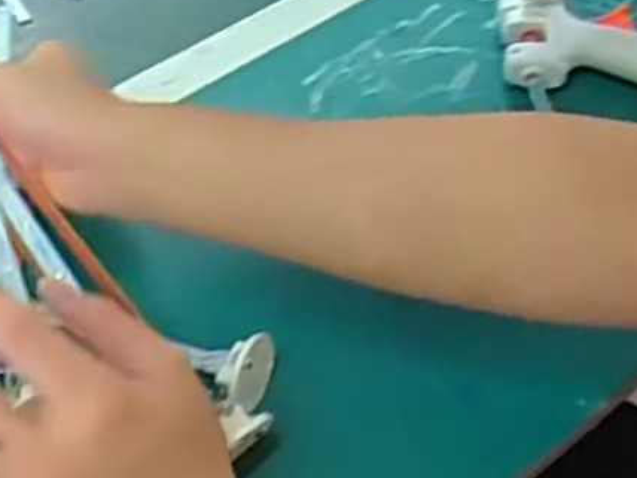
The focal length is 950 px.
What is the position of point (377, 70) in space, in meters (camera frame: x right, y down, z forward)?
(0.038, -0.108, 0.613)

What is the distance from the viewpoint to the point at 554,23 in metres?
0.60

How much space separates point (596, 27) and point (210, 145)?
300 millimetres

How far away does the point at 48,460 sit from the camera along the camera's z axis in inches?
12.67

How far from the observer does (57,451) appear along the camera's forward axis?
32.4 centimetres

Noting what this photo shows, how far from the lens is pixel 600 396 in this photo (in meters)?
0.47

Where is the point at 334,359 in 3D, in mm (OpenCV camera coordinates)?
(7, 59, 473)

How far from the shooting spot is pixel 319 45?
0.63m

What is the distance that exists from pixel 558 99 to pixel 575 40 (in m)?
0.04

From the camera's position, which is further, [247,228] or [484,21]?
[484,21]

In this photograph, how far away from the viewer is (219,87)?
601mm

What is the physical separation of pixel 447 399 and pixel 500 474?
4.2cm

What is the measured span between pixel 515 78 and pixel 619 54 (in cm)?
6.6

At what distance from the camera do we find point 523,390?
471mm

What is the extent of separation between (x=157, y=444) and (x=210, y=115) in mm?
160

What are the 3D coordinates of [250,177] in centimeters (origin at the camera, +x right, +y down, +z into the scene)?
(-3.0, -2.7, 42.5)

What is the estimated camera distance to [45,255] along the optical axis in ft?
1.48

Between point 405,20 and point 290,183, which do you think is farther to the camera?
point 405,20

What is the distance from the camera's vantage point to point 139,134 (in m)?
0.43

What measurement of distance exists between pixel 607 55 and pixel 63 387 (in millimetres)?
408
